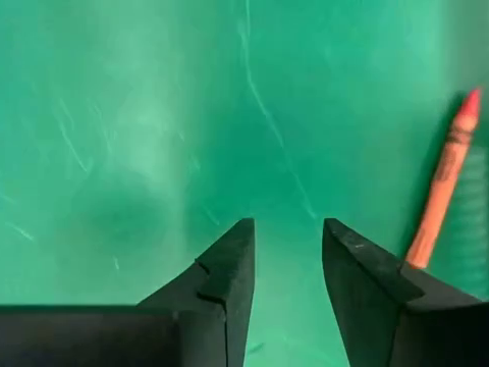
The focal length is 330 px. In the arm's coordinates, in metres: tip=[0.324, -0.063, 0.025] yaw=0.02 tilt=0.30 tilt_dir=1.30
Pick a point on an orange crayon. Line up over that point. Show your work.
Orange crayon: at (466, 121)
Spot straight below the gripper: (283, 220)
Gap right in the image ≈ 0.075 m
Gap up in the image ≈ 0.042 m
Image right, in the arm's axes = (cos(yaw), sin(yaw)) = (cos(0.02), sin(0.02)) = (1.000, 0.020)
Image up, in the arm's axes = (-sin(yaw), cos(yaw)) = (-0.020, 1.000)
Move = gap right × image right + gap up × image up = 0.075 × (1.000, 0.020) + 0.042 × (-0.020, 1.000) = (0.074, 0.044) m
New position = tip + move = (0.324, -0.063) + (0.074, 0.044) = (0.398, -0.019) m
Distance to move = √(0.074² + 0.044²) = 0.086 m
Lined up to begin with (within 0.02 m)? 0.086 ≥ 0.02, so no
